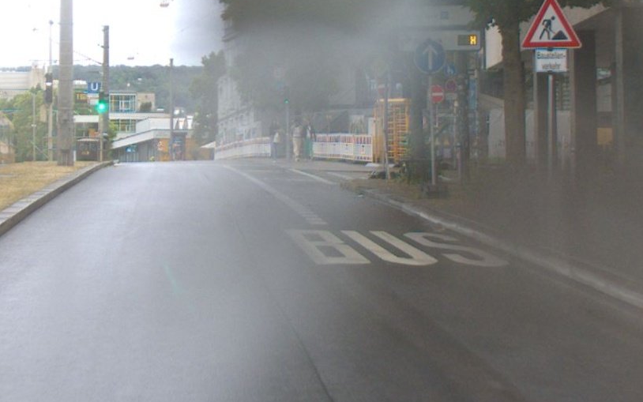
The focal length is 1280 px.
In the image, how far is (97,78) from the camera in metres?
64.2

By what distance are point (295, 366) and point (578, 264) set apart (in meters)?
5.89

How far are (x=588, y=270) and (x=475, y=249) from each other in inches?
80.6

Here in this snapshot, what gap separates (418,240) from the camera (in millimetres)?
15250

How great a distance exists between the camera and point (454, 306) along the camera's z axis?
10.1 m

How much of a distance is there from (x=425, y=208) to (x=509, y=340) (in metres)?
11.5

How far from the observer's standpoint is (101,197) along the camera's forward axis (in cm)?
2138

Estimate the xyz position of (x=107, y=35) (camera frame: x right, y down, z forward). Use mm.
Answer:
(-10884, -8065, 64197)

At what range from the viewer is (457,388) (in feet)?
90.0

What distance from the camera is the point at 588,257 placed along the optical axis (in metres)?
12.6

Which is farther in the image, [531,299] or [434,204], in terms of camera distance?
[434,204]

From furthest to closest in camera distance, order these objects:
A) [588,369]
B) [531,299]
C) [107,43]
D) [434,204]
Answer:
[107,43] → [434,204] → [531,299] → [588,369]

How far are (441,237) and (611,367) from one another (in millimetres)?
7869

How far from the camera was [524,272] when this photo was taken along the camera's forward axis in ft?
40.5

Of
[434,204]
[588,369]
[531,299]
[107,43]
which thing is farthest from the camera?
[107,43]

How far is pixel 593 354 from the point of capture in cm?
833

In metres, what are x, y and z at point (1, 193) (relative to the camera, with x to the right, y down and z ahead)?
(-5.01, -0.10, 19.72)

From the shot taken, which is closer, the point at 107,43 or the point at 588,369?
the point at 588,369

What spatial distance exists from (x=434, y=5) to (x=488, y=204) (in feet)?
30.4

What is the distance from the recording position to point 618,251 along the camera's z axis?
491 inches

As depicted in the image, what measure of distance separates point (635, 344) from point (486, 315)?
49.3 inches

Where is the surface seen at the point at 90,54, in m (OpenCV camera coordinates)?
(-11.77, -7.06, 64.09)

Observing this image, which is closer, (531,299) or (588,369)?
(588,369)
